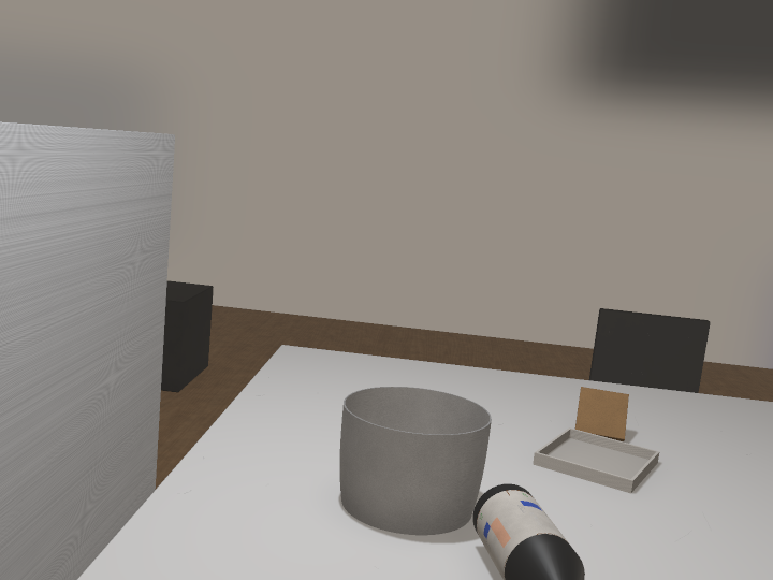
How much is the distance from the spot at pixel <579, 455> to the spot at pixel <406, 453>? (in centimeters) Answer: 39.2
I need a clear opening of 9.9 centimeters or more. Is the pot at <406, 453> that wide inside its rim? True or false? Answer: True
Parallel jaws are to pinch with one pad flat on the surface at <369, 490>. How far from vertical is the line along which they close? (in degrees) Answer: 85
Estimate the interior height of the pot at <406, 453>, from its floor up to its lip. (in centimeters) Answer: 10.7
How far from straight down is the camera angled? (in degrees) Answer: 80
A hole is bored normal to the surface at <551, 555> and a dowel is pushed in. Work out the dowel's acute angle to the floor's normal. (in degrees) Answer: 31
